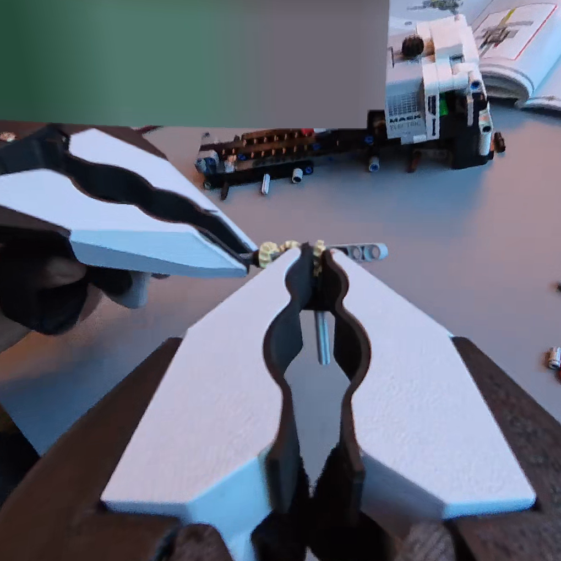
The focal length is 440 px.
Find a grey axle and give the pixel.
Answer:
(323, 337)

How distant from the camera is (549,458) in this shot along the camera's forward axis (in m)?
0.07

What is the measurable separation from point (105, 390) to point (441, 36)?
0.957 feet

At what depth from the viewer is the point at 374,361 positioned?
0.09 meters

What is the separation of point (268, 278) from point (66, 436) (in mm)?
58

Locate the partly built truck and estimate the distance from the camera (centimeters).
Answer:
(434,108), 26.0 centimeters

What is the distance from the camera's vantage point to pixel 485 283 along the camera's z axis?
0.24 meters

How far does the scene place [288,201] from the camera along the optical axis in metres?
0.32

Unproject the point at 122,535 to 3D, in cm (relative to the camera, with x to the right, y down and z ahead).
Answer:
(-2.1, 3.5, 6.1)

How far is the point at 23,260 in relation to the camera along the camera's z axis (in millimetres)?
188

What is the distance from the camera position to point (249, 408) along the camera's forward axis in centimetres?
7.9

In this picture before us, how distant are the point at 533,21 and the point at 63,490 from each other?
40.2cm

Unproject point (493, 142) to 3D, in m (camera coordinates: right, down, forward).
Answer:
(0.148, -0.094, 0.296)

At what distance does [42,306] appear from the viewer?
0.20 metres

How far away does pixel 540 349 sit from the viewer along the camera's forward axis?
8.21 inches
